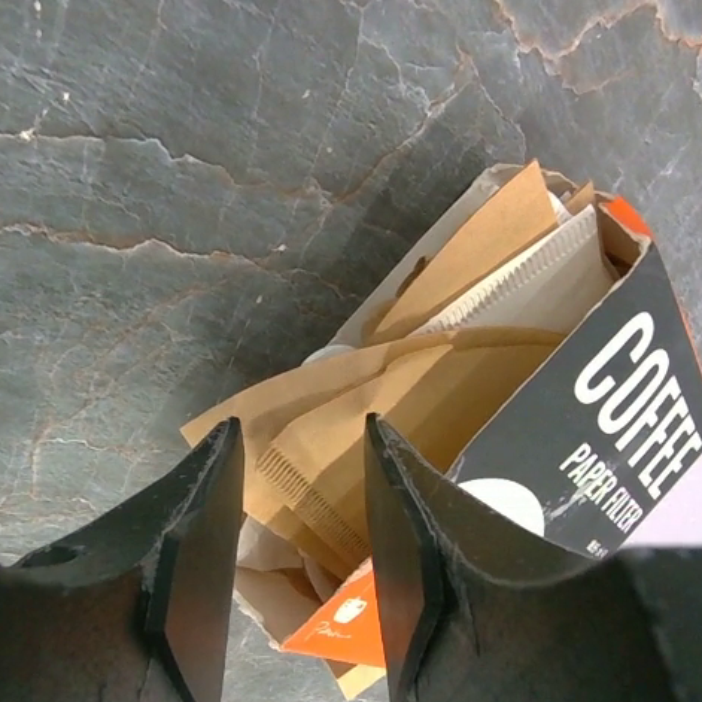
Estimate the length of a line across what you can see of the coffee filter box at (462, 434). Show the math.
Actual size ≈ 12.8 cm
Edges: (250, 615), (662, 265)
Size in the image = √((662 − 250)² + (615 − 265)²) = 541 px
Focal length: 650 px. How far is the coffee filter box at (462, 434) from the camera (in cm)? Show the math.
Depth = focal length × actual size ÷ size in the image = 650 × 12.8 ÷ 541 = 15.4 cm
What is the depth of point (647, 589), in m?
0.033
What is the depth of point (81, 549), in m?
0.076
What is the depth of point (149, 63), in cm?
12.3
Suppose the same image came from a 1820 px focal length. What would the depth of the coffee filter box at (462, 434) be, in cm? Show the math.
Depth = focal length × actual size ÷ size in the image = 1820 × 12.8 ÷ 541 = 43.1 cm
